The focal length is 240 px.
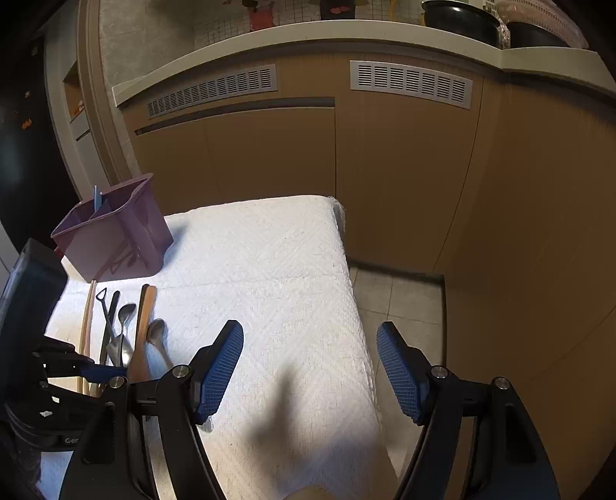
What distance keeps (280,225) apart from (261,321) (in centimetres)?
14.3

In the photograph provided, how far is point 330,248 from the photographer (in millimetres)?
275

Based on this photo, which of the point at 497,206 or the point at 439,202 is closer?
the point at 497,206

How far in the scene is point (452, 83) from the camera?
350 millimetres

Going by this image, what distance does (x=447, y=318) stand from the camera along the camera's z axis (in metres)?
0.674

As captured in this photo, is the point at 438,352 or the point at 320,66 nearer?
the point at 320,66

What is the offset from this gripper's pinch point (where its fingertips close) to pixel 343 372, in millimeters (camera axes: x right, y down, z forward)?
(27, 53, 45)

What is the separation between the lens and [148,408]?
0.057m

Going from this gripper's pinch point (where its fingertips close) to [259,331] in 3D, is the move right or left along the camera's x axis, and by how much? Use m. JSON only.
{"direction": "left", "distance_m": 0.046}

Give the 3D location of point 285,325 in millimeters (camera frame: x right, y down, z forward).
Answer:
(-21, 59, 209)

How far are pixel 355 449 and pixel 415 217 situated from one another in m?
0.644

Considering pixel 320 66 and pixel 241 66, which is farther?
pixel 241 66

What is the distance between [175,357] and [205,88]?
743mm

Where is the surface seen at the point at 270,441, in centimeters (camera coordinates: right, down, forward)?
(-2.8, 13.3, 13.6)

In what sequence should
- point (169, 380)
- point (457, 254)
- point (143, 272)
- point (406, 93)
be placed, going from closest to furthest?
point (169, 380) < point (143, 272) < point (406, 93) < point (457, 254)

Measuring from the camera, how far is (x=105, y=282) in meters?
0.256

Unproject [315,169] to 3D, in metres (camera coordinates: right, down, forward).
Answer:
(0.020, -0.263, 0.647)

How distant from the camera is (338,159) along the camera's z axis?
0.601m

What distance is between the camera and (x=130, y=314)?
21.6 centimetres

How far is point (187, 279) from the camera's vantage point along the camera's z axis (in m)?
0.254

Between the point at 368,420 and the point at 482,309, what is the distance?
1.616 feet

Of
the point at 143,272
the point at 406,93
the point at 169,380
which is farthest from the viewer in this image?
the point at 406,93

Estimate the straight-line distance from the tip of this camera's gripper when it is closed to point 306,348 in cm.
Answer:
7.3

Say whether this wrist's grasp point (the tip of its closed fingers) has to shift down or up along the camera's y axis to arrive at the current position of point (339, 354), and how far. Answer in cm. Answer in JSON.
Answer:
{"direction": "down", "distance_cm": 4.2}

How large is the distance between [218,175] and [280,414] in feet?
2.654

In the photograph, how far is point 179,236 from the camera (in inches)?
12.33

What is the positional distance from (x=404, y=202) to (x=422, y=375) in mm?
637
